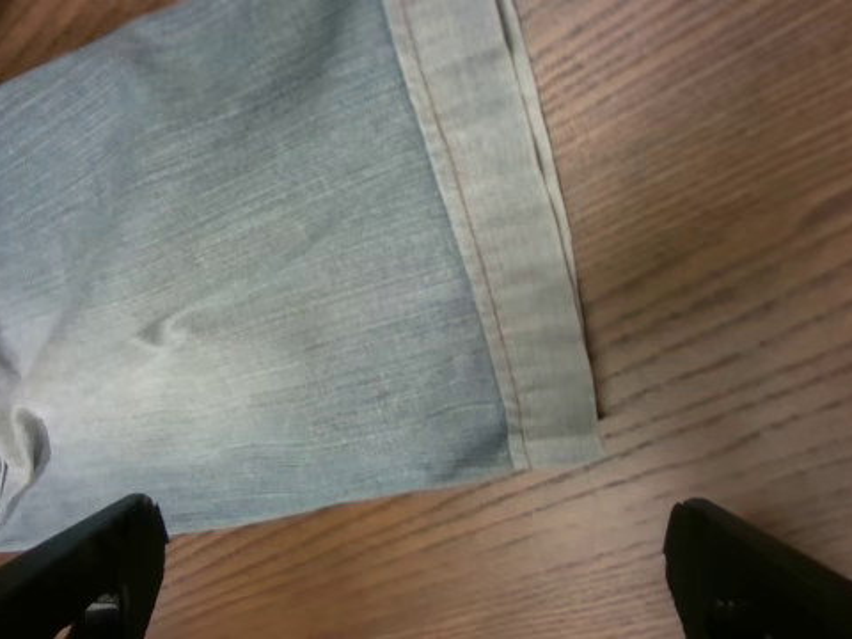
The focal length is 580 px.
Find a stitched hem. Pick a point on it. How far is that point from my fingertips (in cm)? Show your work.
Where the fingertips would meet: at (412, 528), depth ≈ 9.5 cm
Stitched hem: at (464, 63), depth ≈ 19.1 cm
Ahead = object depth - fingertip depth = 19.1 - 9.5 = 9.6 cm
Right of the fingertips ≈ 1.7 cm
Down from the fingertips ≈ -11.9 cm
Straight-line distance = √(ahead² + right² + down²) = √(9.6² + 1.7² + (-11.9)²) = 15.4 cm
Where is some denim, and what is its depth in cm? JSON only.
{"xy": [167, 320], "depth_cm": 25.8}
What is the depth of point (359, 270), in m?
0.224
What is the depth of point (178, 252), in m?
0.246
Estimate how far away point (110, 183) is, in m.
0.246
